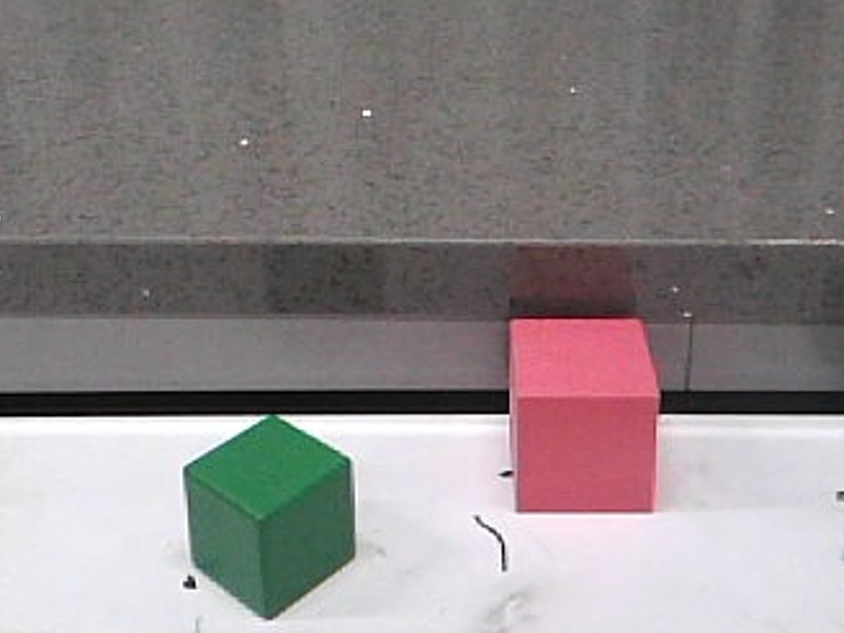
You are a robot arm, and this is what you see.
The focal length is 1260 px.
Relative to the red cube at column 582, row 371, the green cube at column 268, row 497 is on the left in the image.
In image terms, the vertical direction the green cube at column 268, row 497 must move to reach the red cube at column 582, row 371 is up.
